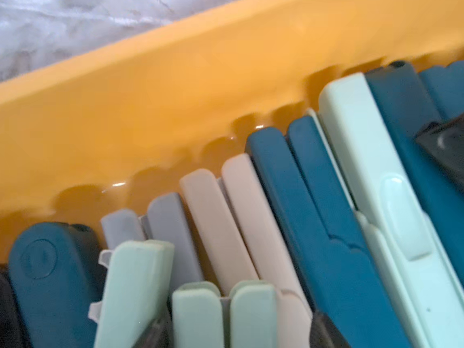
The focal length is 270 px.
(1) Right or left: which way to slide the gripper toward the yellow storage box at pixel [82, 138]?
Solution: left
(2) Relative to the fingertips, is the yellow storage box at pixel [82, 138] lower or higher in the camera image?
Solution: higher
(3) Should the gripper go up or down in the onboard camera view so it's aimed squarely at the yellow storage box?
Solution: up
